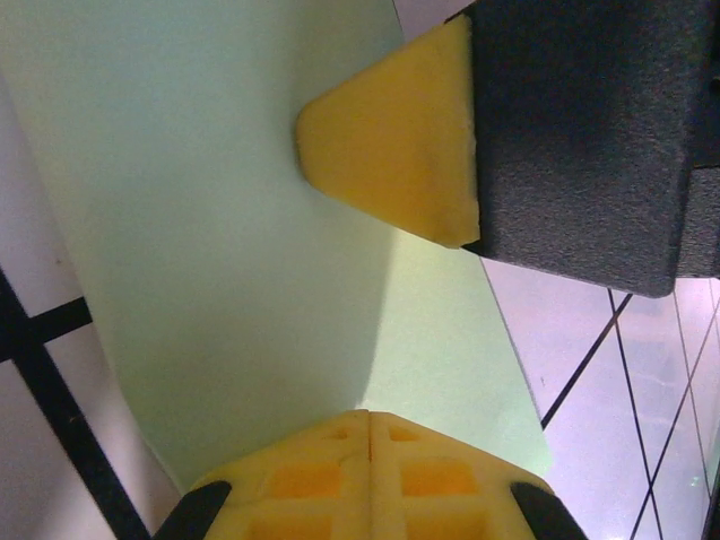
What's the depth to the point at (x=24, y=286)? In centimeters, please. Roughly 6.0 cm.
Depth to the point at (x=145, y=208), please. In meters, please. Roughly 0.072 m.
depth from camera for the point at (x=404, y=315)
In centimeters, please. Roughly 11.1 cm.
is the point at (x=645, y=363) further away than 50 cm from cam No.
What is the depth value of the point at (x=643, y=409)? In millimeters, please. Roughly 231 mm.
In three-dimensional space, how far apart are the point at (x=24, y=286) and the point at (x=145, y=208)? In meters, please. Roughly 0.020 m.
